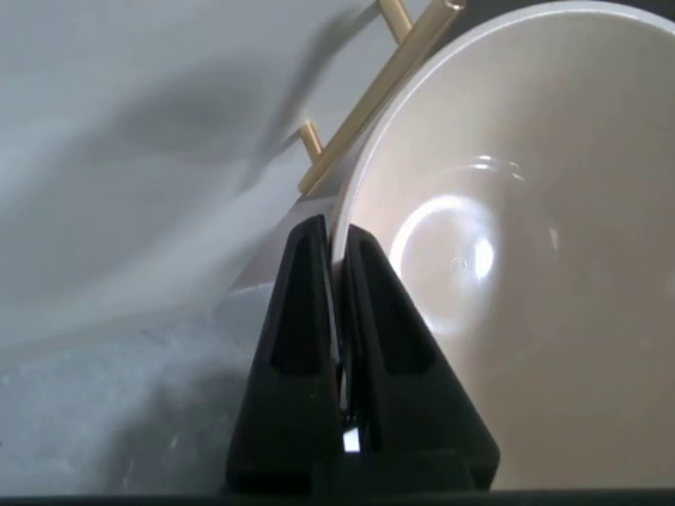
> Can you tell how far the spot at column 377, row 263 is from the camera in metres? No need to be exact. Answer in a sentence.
Along the camera's viewing axis, the spot at column 377, row 263 is 0.10 m out.
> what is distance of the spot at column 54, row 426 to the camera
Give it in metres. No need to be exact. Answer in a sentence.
The spot at column 54, row 426 appears at a camera distance of 0.64 m.
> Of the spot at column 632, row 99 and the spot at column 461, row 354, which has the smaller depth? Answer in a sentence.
Of the spot at column 461, row 354 and the spot at column 632, row 99, the one nearer the lens is the spot at column 632, row 99.
